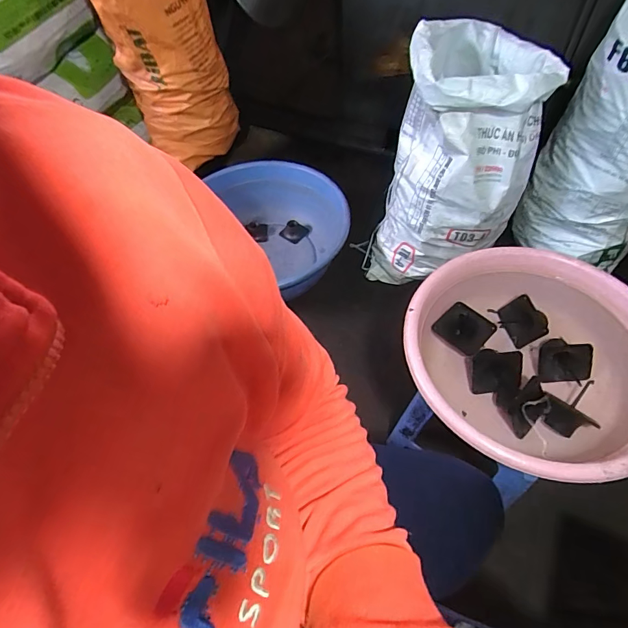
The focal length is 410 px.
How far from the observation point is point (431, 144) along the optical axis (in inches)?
47.34

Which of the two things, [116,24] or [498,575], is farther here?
[116,24]

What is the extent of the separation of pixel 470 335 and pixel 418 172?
2.150 feet

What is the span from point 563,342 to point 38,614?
2.810ft

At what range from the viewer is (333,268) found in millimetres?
1668

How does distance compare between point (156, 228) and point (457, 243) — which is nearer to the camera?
point (156, 228)

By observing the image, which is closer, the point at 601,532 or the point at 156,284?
the point at 156,284

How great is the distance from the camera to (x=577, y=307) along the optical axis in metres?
0.787

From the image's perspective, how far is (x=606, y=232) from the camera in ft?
4.219

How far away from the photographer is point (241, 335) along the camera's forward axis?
0.200 meters

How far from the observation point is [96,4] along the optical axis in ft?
3.737

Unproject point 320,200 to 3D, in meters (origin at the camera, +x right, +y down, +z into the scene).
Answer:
(0.024, -0.444, 1.620)

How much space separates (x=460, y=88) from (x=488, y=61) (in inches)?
13.48

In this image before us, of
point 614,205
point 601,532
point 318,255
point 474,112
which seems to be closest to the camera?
point 601,532

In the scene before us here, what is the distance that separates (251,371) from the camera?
8.42 inches

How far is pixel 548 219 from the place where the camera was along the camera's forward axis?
4.479ft

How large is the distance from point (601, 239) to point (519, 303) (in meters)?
0.718

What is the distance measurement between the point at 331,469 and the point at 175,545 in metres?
0.139

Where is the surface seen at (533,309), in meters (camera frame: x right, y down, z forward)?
(0.438, -0.008, 0.824)

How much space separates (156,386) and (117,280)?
4.4 cm

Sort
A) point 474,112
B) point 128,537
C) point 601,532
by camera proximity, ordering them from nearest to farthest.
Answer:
point 128,537 → point 601,532 → point 474,112

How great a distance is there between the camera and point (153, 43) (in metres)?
1.311

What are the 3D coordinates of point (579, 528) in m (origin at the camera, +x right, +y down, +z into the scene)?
(0.616, 0.498, 0.960)
